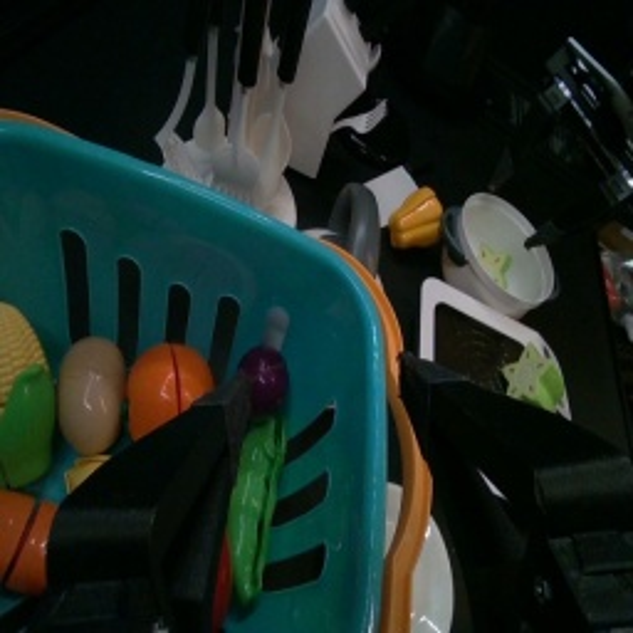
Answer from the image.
In camera coordinates, the spot at pixel [112, 552] has a depth of 69 mm.
Between the spot at pixel [510, 236] and the spot at pixel [63, 404], the distance is 438 mm.
Taking depth into account, the spot at pixel [142, 557] and the spot at pixel [265, 386] are 167 mm apart.
The camera is separated from the spot at pixel [265, 386] by 236 mm.
The camera depth at the spot at pixel [63, 404] is 216 mm.
Measured from the camera, the spot at pixel [142, 557] is 68 mm away.
Seen from the camera, the spot at pixel [510, 236] lies at a depth of 438 mm.
